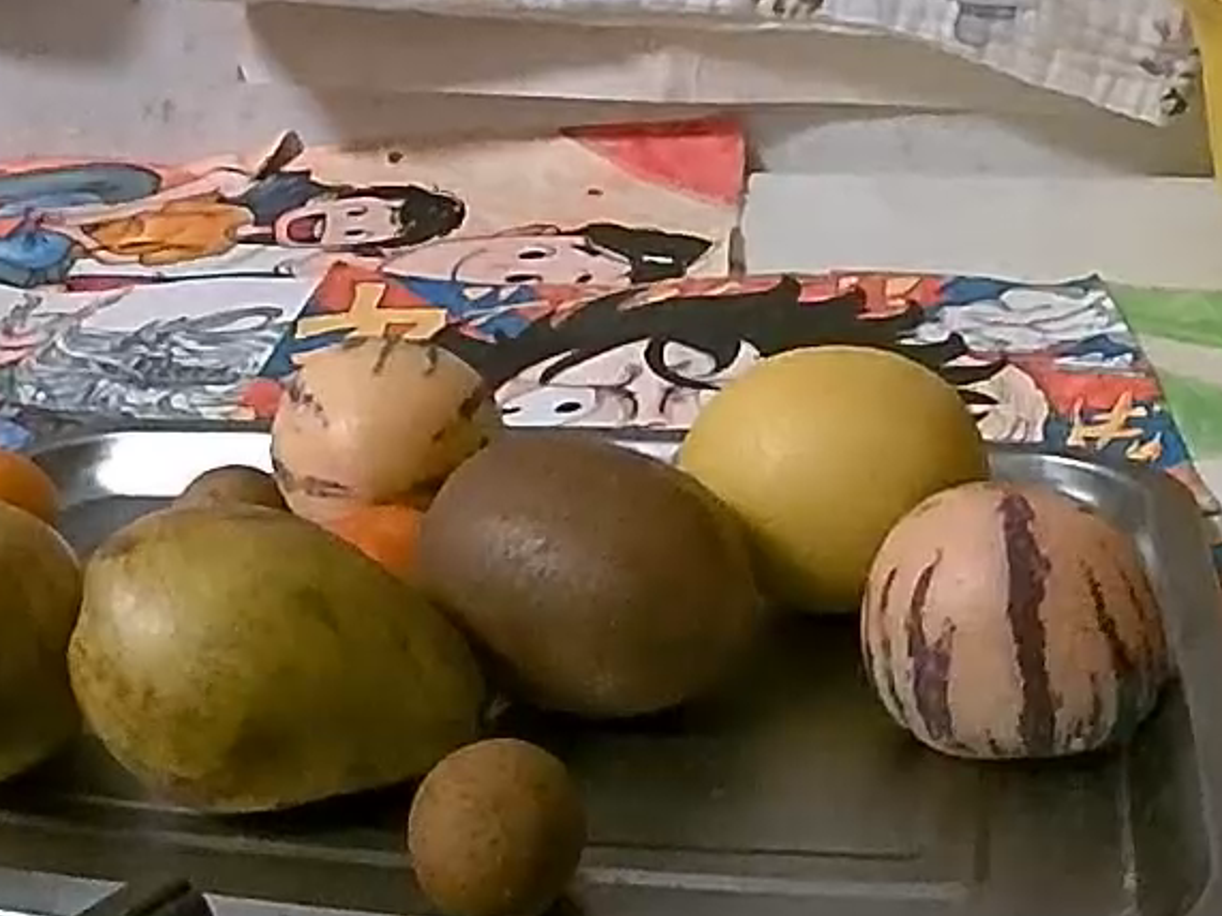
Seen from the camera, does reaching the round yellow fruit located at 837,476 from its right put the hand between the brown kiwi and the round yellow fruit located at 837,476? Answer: no
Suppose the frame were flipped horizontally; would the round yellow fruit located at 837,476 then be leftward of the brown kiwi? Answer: yes
